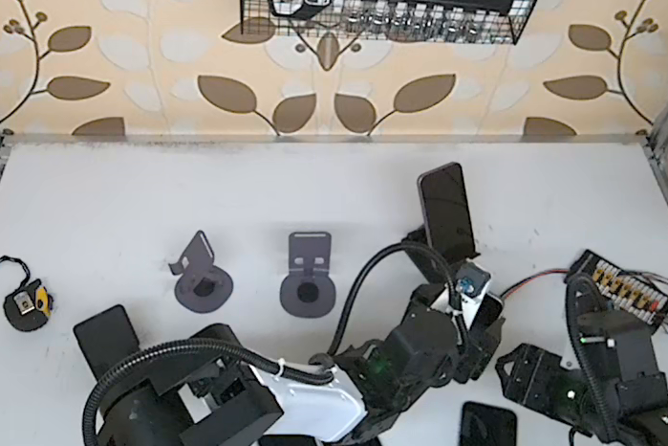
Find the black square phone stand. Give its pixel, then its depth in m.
(107, 337), 0.881 m
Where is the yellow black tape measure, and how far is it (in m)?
(35, 302), 0.988 m
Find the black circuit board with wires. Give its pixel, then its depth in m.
(655, 295), 1.012 m
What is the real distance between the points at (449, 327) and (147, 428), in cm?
33.8
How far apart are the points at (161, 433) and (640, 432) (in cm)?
40.5
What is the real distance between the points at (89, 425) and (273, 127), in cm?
81.1
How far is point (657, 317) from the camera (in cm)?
98.6
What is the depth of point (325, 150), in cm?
122.9
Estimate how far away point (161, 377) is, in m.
0.554
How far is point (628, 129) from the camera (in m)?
1.256
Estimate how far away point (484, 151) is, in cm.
122.4
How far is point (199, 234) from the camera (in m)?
0.973
